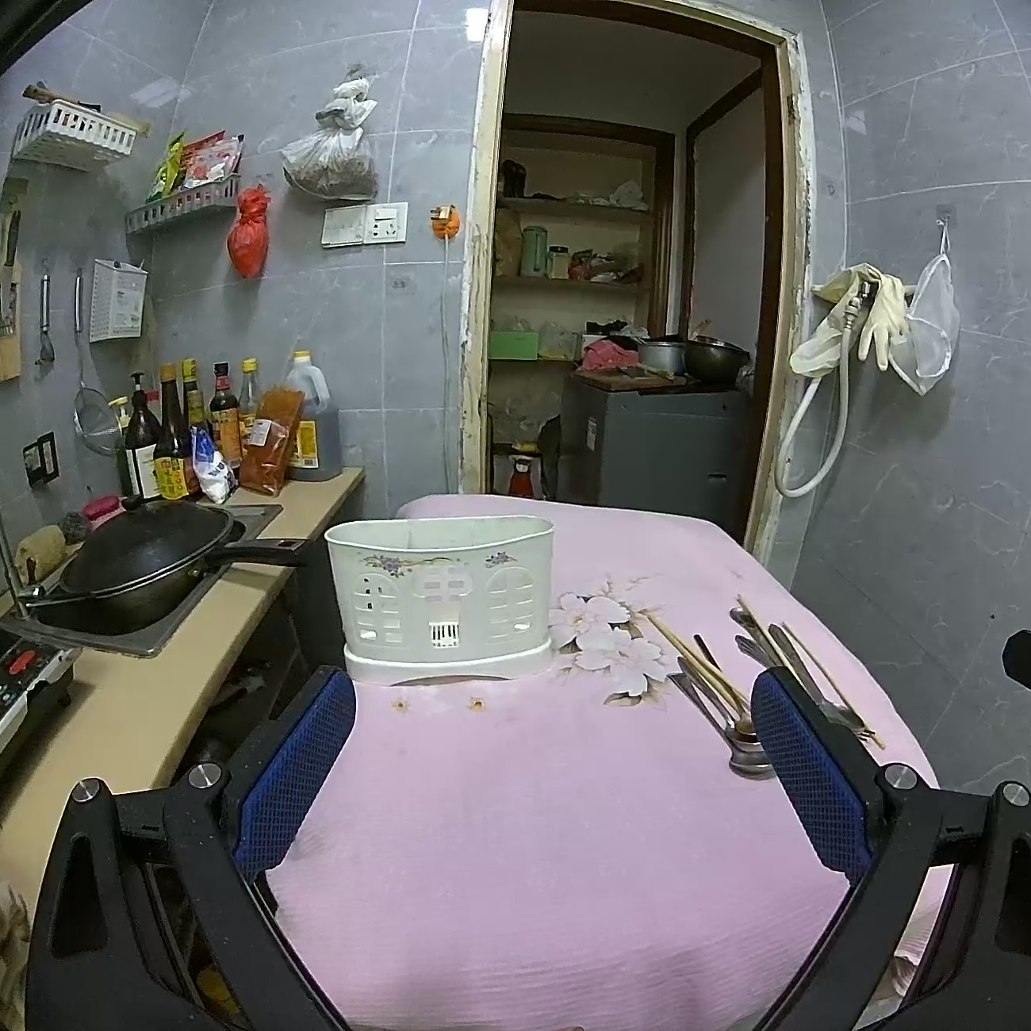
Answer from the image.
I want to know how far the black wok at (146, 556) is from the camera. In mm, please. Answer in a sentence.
The black wok at (146, 556) appears at a camera distance of 477 millimeters.

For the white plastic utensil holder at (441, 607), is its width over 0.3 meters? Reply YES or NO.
NO

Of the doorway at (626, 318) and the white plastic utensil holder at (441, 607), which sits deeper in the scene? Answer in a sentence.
Between the doorway at (626, 318) and the white plastic utensil holder at (441, 607), the one lying at greater depth is the doorway.

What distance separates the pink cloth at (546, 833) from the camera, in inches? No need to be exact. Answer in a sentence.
The pink cloth at (546, 833) lies at roughly 10 inches from the camera.

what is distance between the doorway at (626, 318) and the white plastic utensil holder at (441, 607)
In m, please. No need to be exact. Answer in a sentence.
A straight line from the doorway at (626, 318) to the white plastic utensil holder at (441, 607) would be 2.17 meters long.

